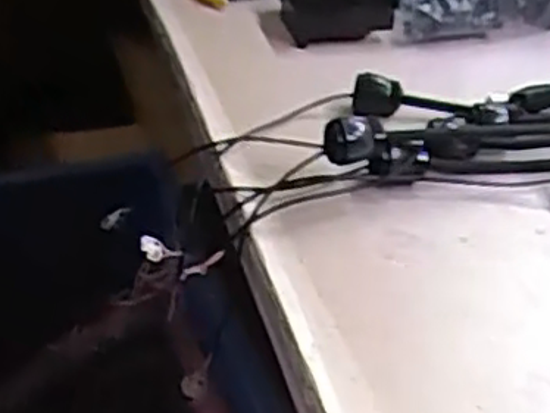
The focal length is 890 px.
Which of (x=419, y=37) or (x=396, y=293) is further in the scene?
(x=419, y=37)

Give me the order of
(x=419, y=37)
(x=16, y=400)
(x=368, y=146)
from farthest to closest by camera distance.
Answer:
(x=16, y=400), (x=419, y=37), (x=368, y=146)

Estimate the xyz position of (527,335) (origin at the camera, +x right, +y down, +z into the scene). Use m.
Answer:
(0.128, 0.065, 0.440)

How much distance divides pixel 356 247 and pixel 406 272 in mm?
35

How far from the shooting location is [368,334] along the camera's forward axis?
45.4cm

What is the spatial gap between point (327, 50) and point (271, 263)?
288 mm

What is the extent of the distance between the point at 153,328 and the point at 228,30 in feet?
1.159

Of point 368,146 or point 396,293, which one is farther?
point 368,146

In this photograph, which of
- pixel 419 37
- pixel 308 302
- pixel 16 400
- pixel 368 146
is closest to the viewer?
pixel 308 302

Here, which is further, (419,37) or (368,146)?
(419,37)

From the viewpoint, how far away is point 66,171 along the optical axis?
994 millimetres

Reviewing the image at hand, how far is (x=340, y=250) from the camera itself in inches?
19.95

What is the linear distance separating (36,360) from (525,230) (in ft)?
2.143

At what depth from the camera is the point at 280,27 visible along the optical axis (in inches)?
28.87

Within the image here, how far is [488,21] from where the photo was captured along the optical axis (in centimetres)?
73.7

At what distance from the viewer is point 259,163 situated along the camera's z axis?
1.851 ft

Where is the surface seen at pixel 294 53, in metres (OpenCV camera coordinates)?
(0.017, -0.122, 0.718)

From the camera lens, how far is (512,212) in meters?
0.539

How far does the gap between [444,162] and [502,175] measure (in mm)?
38

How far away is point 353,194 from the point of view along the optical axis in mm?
535

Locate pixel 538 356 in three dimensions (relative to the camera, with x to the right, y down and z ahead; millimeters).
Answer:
(130, 74, 427)

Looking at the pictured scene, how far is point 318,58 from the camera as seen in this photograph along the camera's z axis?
0.716 metres

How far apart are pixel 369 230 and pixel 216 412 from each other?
0.371 m
